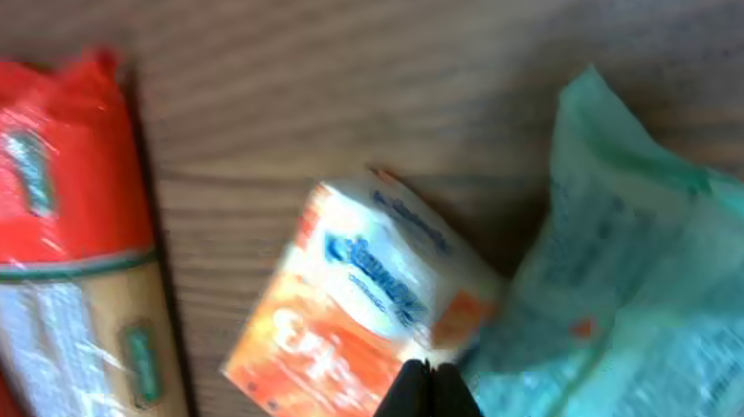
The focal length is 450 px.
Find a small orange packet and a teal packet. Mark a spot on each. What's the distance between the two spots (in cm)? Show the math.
Small orange packet: at (356, 336), depth ≈ 11.0 cm
Teal packet: at (685, 318), depth ≈ 8.9 cm
Offset across the image ≈ 7.0 cm
Depth offset = 11.0 − 8.9 = 2.1 cm
Total distance = √(offset across the image² + depth offset²) = √(7.0² + 2.1²) = 7.3 cm
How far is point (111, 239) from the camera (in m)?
0.143
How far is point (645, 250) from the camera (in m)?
0.084
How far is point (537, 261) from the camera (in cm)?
9.2
